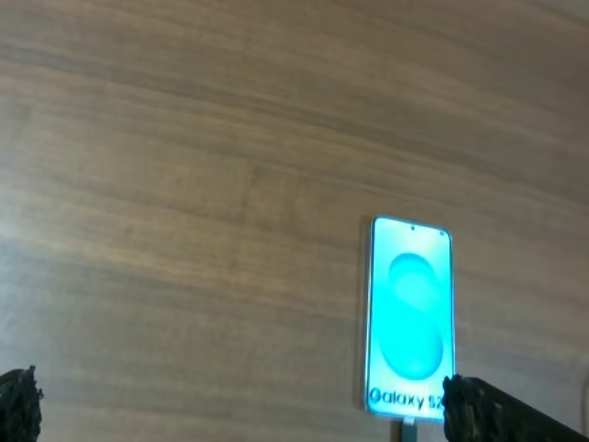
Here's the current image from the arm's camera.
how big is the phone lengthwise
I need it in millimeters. 146
